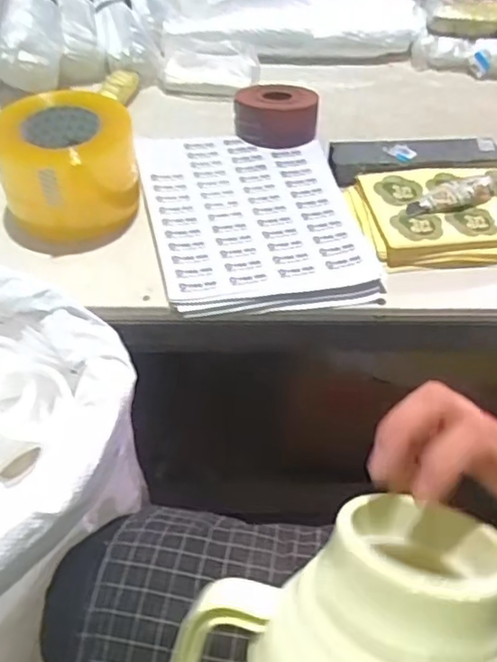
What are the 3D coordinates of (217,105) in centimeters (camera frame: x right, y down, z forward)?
(-4.2, -30.7, 83.0)

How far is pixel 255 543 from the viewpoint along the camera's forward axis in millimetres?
430

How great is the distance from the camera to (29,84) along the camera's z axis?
795 mm

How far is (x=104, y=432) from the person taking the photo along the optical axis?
0.424 m

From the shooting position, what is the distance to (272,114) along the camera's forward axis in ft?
2.356

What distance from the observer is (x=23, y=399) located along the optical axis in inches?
19.15

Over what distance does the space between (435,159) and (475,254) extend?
0.488 ft

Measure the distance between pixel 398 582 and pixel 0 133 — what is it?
0.539 metres

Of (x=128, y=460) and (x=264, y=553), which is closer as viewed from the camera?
(x=264, y=553)

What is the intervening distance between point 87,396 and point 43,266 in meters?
0.222

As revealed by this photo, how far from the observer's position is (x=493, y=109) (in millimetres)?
867

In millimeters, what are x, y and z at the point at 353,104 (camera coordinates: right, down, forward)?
(138, -299, 802)

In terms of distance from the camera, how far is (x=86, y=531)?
0.457 metres

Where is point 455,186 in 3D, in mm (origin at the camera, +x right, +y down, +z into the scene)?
(219, -153, 647)

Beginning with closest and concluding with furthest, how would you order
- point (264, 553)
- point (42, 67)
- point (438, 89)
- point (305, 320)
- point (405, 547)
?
point (405, 547) < point (264, 553) < point (305, 320) < point (42, 67) < point (438, 89)

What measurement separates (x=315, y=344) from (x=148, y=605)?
1.034 ft

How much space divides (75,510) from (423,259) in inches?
15.87

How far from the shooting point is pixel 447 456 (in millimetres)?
281

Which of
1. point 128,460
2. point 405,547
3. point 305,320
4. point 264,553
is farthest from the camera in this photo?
point 305,320

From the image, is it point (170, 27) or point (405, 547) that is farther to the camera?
point (170, 27)

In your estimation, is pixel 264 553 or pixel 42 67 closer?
pixel 264 553

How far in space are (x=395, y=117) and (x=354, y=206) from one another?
0.750 ft

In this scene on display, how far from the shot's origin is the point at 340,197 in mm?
689
